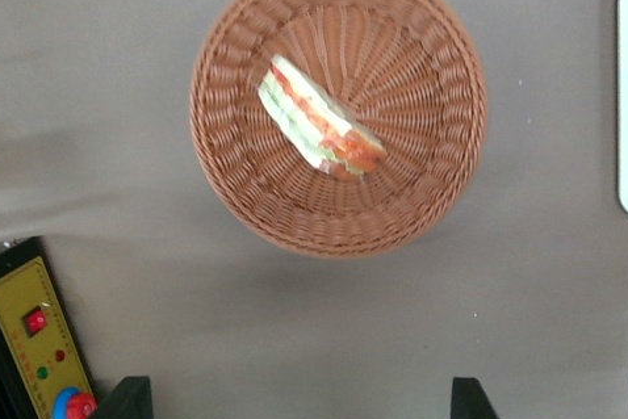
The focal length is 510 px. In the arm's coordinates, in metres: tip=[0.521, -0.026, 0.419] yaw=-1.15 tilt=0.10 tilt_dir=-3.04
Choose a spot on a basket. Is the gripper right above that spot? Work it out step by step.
Basket: pixel (373, 37)
Spot straight below the gripper: (342, 170)
Error right in the image ≈ 0.034 m
Error up in the image ≈ 0.140 m
Image right, in the arm's axes = (cos(yaw), sin(yaw)) = (cos(-1.15), sin(-1.15)) = (0.408, -0.913)
Image up, in the arm's axes = (-sin(yaw), cos(yaw)) = (0.913, 0.408)
Move = error right × image right + error up × image up = 0.034 × (0.408, -0.913) + 0.140 × (0.913, 0.408) = (0.142, 0.026) m
Goal = tip + move = (0.521, -0.026) + (0.142, 0.026) = (0.663, 0.000) m
Length of the move = √(0.142² + 0.026²) = 0.144 m
Lined up (within 0.02 m)? 0.144 ≥ 0.02, so no
